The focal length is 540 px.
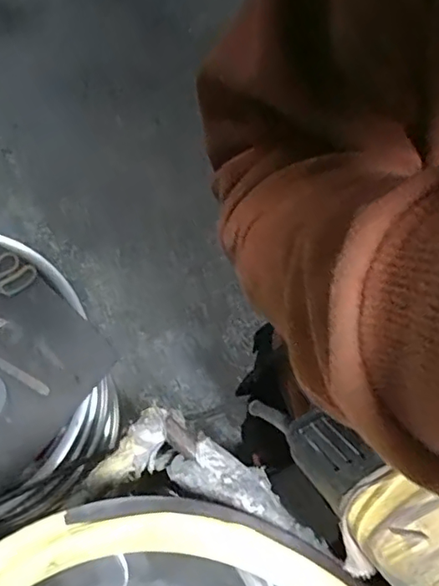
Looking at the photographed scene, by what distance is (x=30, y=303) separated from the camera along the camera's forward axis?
834 mm

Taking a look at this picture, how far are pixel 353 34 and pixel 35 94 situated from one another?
1.412m

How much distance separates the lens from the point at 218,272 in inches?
51.72

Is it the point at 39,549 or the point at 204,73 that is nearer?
the point at 204,73

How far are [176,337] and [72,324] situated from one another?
0.420 m

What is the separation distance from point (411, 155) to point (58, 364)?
0.675 metres

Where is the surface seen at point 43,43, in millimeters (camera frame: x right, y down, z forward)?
(-463, -641, 1406)

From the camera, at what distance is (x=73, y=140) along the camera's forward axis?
1.529 m

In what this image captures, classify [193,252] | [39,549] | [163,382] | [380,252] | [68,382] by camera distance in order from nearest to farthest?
[380,252]
[39,549]
[68,382]
[163,382]
[193,252]

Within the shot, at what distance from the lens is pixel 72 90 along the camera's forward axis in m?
1.491

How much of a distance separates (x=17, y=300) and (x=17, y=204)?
0.610 m

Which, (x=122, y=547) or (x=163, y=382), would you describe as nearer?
(x=122, y=547)

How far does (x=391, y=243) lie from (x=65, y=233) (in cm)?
127.6

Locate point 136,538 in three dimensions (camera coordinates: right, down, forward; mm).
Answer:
(-58, 170, 355)

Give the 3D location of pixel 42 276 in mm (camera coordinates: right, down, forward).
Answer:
(-287, -25, 842)

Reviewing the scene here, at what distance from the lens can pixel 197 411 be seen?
116.8cm

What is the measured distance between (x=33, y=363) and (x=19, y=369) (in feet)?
0.074

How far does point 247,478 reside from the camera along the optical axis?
46.0 cm

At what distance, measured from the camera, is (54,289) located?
83.3 centimetres

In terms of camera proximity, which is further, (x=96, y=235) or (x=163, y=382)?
(x=96, y=235)

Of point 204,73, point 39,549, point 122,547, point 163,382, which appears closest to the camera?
point 204,73

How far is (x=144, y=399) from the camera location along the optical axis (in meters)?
1.172

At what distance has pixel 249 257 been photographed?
0.231 metres
